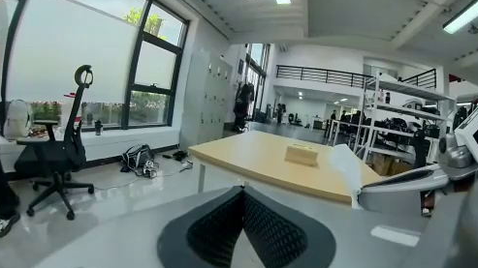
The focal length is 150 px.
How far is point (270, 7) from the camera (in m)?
2.200
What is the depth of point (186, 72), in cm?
248.9
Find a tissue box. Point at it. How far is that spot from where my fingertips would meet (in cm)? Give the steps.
Where the fingertips would meet: pixel (252, 183), depth: about 11.0 cm
Tissue box: pixel (301, 153), depth: about 70.0 cm
Ahead = object depth - fingertip depth = 70.0 - 11.0 = 59.0 cm
Right of the fingertips: about 28.8 cm
Down from the fingertips: about 13.3 cm
Total distance = sqrt(ahead^2 + right^2 + down^2) = sqrt(59.0^2 + 28.8^2 + 13.3^2) = 67.0 cm
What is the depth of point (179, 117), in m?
2.575
